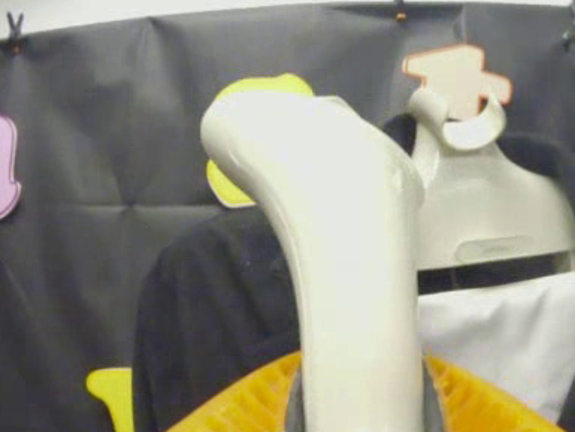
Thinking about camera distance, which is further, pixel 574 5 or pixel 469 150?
pixel 574 5

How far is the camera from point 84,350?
0.705m

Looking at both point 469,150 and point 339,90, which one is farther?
point 339,90

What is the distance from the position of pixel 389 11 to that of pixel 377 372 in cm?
93.1

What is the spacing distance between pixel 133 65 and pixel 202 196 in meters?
0.318

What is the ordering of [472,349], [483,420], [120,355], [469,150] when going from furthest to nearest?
[120,355] → [469,150] → [472,349] → [483,420]

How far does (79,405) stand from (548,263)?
743 mm

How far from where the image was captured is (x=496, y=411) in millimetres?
97

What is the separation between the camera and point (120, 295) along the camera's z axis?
72.6 cm

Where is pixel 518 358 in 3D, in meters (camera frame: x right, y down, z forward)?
(0.122, 0.094, 0.233)

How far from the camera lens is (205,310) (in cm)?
26.8

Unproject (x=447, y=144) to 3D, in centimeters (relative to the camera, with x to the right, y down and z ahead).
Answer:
(10.3, -5.2, 29.6)

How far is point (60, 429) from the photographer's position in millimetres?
674

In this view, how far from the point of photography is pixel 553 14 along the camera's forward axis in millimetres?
862

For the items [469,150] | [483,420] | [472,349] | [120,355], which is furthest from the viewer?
[120,355]

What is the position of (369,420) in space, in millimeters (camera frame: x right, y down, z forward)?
(17, 56, 102)

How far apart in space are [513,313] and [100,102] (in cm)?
78.1

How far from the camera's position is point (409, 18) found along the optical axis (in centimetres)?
86.3

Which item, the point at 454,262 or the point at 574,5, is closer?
the point at 454,262

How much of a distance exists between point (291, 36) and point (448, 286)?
719mm

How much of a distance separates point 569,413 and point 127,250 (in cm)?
67.1

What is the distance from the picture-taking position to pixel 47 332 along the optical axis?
71.1 centimetres

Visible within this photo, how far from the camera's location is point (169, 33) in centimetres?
83.2
